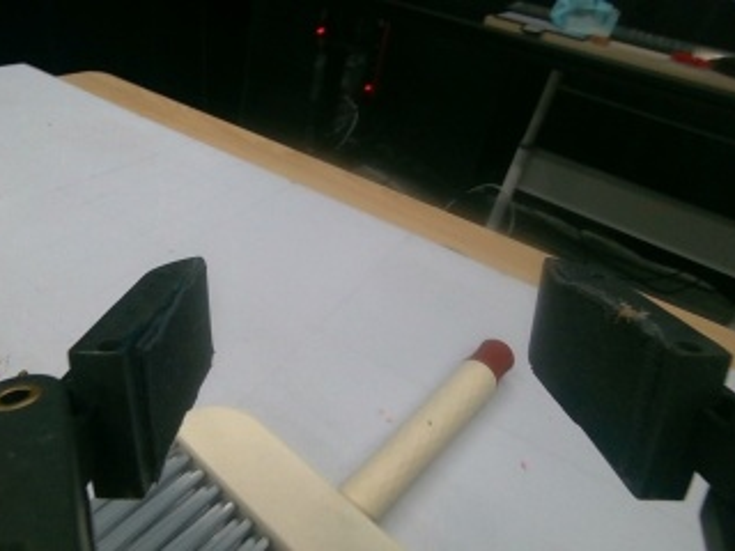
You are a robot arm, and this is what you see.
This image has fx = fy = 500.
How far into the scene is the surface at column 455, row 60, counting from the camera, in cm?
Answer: 168.6 centimetres
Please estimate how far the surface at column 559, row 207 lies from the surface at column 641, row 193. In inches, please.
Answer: 9.8 inches
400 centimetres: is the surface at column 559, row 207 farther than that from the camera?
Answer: no
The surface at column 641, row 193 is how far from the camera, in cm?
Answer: 151.2 centimetres
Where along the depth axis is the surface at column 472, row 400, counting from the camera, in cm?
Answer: 26.9 centimetres
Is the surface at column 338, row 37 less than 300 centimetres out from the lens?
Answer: yes
